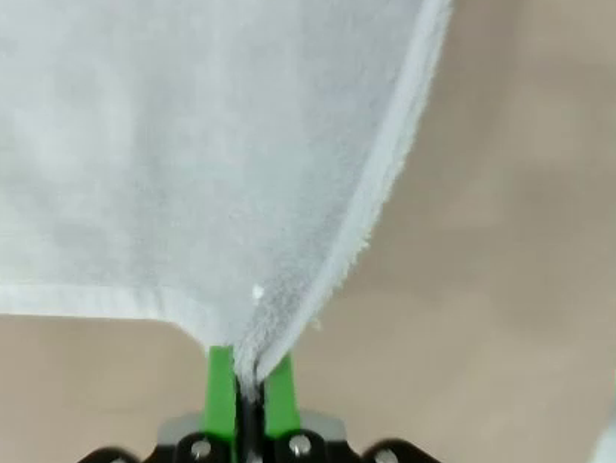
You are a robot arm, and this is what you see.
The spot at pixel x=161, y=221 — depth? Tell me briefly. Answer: The spot at pixel x=161, y=221 appears at a camera distance of 25.7cm.
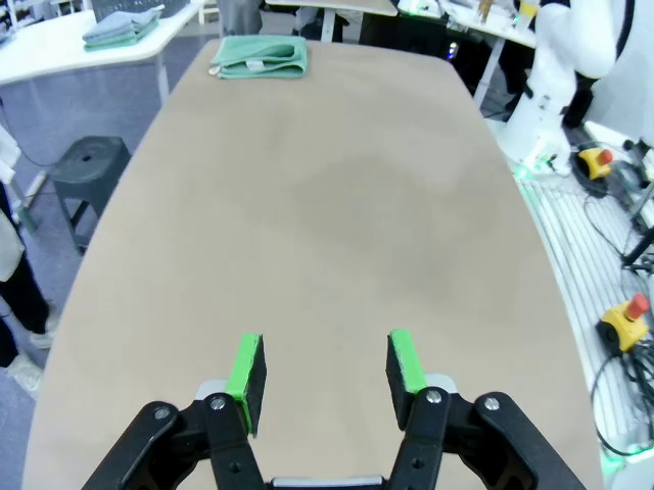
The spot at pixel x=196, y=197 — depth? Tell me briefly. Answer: The spot at pixel x=196, y=197 appears at a camera distance of 44.8cm.
